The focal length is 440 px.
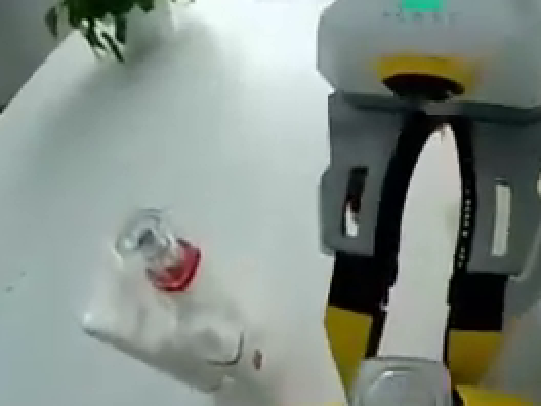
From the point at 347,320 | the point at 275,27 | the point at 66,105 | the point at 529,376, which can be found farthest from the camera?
the point at 66,105

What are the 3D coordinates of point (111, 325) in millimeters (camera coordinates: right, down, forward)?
(-99, 72, 245)

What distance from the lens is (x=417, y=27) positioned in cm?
9.5

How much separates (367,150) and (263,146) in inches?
16.15

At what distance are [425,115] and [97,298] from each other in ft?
0.68

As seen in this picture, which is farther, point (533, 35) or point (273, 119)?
point (273, 119)

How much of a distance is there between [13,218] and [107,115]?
0.27 meters

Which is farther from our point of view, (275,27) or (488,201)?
(275,27)

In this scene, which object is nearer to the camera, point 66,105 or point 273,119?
point 273,119

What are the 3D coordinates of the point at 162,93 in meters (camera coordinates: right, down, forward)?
(-0.204, -0.197, 0.768)

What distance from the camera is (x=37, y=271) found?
1.894 feet

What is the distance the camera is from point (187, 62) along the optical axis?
2.692 ft

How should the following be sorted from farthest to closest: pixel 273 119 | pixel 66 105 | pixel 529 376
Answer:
pixel 66 105 → pixel 273 119 → pixel 529 376

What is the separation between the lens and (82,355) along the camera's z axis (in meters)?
0.45

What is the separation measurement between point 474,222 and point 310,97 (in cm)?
48.5

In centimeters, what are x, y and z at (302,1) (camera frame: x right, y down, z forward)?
(5.2, -42.6, 85.0)

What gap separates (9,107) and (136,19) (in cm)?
58.0

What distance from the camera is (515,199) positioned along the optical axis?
139mm

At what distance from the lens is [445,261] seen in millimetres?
372

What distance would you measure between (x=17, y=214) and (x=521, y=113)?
80.3 centimetres

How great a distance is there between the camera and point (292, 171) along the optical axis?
517 mm

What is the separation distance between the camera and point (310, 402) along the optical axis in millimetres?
334

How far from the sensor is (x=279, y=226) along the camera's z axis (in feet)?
1.54
